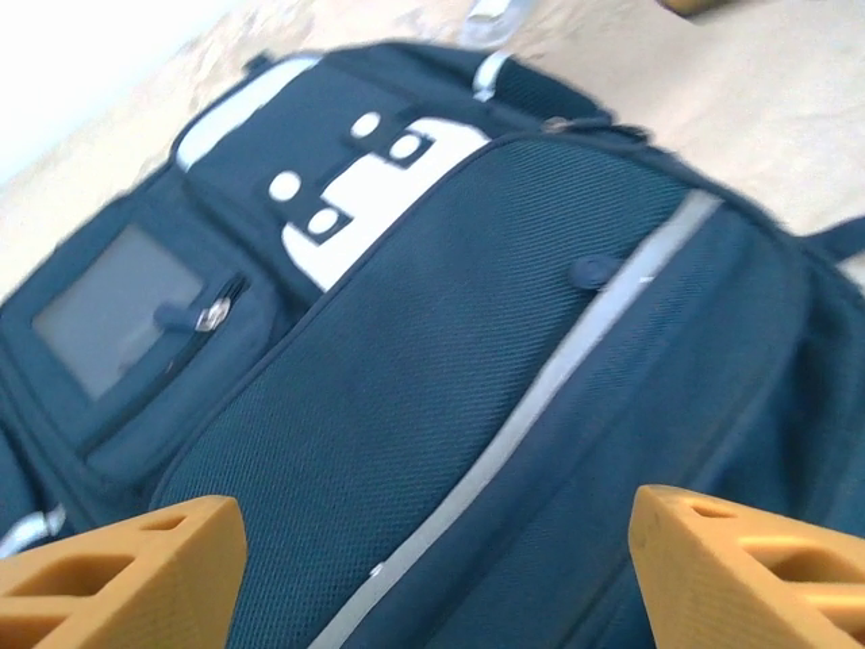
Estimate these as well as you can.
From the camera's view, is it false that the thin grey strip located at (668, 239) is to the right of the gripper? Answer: no
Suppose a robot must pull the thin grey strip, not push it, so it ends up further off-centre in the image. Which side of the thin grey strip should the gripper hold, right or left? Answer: right
